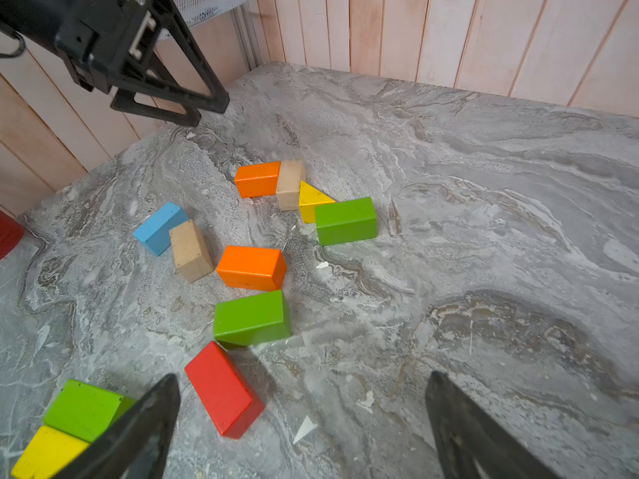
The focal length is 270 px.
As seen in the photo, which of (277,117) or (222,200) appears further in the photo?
(277,117)

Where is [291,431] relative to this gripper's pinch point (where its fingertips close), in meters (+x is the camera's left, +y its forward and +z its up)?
(0.016, 0.098, -0.080)

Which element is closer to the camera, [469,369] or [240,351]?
[469,369]

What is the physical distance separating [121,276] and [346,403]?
28.4 centimetres

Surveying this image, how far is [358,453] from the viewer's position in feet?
0.599

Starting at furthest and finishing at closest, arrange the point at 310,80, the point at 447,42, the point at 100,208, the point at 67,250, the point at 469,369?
1. the point at 310,80
2. the point at 447,42
3. the point at 100,208
4. the point at 67,250
5. the point at 469,369

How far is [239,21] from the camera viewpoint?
607 millimetres

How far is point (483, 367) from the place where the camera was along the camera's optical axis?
20.3cm

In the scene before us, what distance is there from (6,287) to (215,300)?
29.9 centimetres

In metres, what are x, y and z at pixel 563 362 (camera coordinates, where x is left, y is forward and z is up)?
(-0.171, 0.199, -0.080)

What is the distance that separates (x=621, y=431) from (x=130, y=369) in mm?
361

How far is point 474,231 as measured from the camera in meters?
0.274

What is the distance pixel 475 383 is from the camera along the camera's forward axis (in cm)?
19.8

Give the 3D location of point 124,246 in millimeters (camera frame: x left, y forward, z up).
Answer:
(254, 335, -9)

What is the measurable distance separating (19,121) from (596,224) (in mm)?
792

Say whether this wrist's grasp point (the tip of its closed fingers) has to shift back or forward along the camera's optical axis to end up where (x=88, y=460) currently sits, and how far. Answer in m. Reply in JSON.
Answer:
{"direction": "back", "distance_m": 0.037}

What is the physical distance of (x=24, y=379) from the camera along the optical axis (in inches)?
9.61

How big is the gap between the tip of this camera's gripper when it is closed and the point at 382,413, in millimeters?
128

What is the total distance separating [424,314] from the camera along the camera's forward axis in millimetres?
232

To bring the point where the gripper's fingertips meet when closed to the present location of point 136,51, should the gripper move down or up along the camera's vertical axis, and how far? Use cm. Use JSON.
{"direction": "up", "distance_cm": 17.1}

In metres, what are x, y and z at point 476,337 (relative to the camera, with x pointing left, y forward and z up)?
(-0.121, 0.216, -0.071)

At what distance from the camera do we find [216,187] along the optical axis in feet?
1.256

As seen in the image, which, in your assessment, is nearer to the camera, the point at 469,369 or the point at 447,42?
the point at 469,369

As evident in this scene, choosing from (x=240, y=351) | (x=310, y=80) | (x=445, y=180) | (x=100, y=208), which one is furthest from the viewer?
(x=310, y=80)

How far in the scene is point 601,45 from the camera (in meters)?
0.331

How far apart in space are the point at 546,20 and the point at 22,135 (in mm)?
800

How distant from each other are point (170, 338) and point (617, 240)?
0.412 meters
